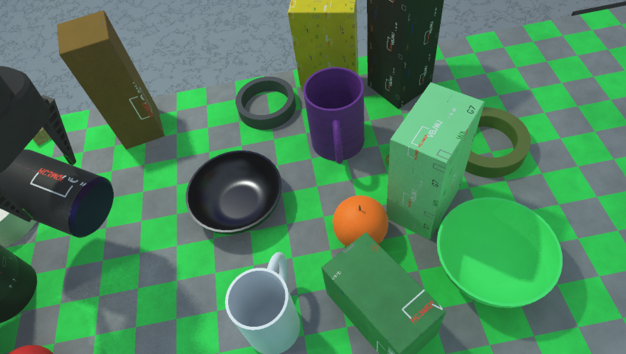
The actual distance between the point at (424, 313) and the can located at (58, 193) is close to 40.9 centimeters.
The actual distance between the point at (9, 7) and the box located at (323, 35) is close to 234.3 centimeters.
The actual distance between the point at (375, 78) and the mug located at (263, 306) is close to 39.1 centimeters.
The actual distance between the point at (577, 288) and the point at (222, 176) is close to 48.2 centimeters.
The actual distance between the point at (455, 157) and the point at (230, 23) is close to 178.8 centimeters.
Measured from the camera, the closer of the mug located at (263, 306) and the point at (230, 23) is the mug located at (263, 306).
From where the picture was taken, the box located at (323, 35) is about 68.0 centimeters away.
